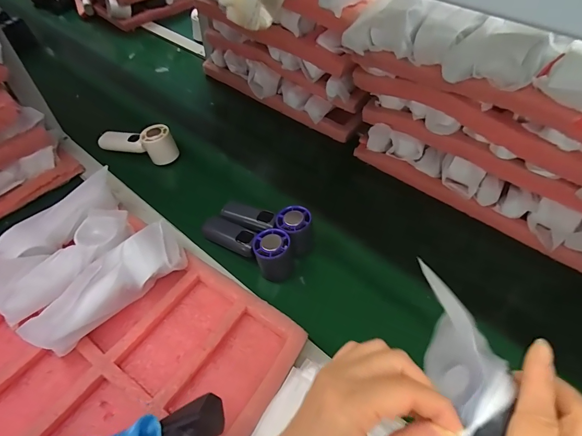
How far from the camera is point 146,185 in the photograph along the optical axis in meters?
0.697

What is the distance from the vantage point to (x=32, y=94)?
647mm

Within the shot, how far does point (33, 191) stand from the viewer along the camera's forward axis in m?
0.582

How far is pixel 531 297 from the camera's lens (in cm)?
65.6

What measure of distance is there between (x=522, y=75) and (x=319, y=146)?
423 mm

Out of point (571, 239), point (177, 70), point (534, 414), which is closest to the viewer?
point (534, 414)

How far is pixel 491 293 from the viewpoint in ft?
2.295

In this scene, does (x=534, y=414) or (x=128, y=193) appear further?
(x=128, y=193)

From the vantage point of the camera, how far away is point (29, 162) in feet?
1.952

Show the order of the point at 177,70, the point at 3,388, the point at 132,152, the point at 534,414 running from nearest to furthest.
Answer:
the point at 534,414
the point at 3,388
the point at 132,152
the point at 177,70

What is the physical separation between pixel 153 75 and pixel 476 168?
1064 mm

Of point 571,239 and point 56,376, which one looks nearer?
point 56,376

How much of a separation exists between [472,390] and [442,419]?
0.028 metres

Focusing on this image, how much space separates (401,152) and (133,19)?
993mm

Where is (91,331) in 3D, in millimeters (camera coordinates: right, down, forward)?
(-238, 136, 408)

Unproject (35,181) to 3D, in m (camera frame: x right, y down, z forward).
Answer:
(-0.438, -0.063, 0.587)

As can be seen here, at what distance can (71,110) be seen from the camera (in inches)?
32.19

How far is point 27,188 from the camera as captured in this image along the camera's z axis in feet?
1.905

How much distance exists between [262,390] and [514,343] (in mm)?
556

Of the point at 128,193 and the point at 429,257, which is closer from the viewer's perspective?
the point at 128,193

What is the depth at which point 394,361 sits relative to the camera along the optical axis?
217mm

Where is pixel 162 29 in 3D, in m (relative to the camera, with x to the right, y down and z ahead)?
(-0.450, -0.662, 1.201)

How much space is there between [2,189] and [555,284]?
993mm
